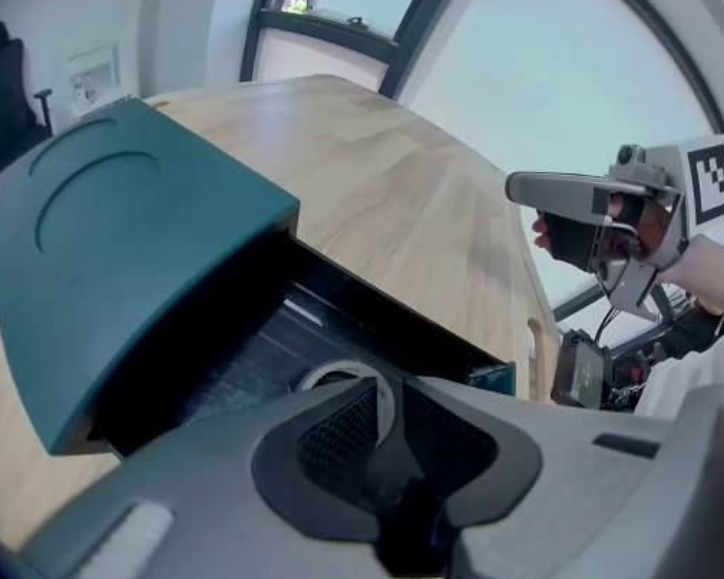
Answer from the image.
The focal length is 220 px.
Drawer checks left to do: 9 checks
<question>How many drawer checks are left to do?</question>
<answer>There are 9 checks left to do.</answer>
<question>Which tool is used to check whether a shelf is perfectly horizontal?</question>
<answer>A spirit level</answer>
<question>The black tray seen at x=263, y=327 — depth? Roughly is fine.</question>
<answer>The distance between the lens and the black tray seen at x=263, y=327 is 141 mm.</answer>
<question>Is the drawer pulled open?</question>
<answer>Yes, it is open.</answer>
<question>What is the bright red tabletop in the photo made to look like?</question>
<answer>The tabletop isn't red; it is a light wood colour.</answer>
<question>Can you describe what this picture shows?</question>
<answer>A gripper reaches over a ring-shaped object in the open drawer of a teal box on a wooden table, while a person's hand holds another gripper device at the right.</answer>
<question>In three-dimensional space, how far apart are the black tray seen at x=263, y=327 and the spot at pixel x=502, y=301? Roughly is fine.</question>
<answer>The spot at pixel x=502, y=301 lies at a distance from the black tray seen at x=263, y=327 of about 250 mm.</answer>
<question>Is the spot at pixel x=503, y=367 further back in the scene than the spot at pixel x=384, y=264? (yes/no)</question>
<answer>No</answer>
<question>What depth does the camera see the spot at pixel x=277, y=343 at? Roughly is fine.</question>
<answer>The distance between the lens and the spot at pixel x=277, y=343 is 139 mm.</answer>
